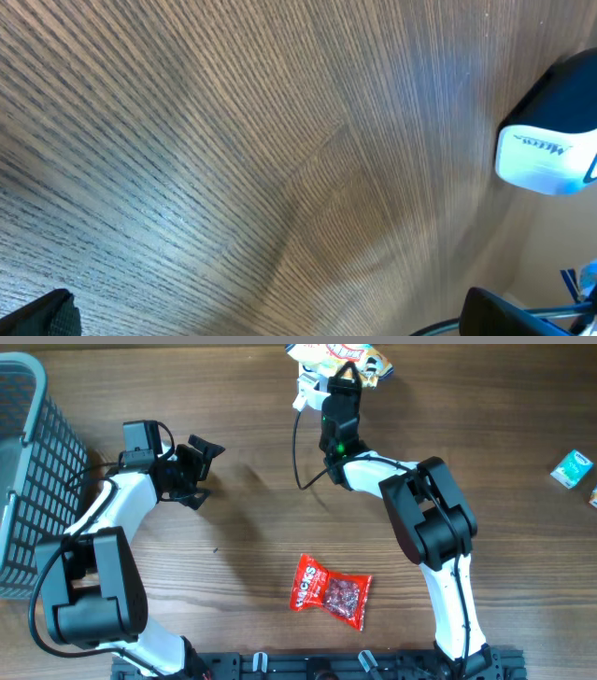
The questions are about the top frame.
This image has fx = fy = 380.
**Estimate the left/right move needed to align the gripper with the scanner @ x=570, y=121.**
right: 21.7 cm

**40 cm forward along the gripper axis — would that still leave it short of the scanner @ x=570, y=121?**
no

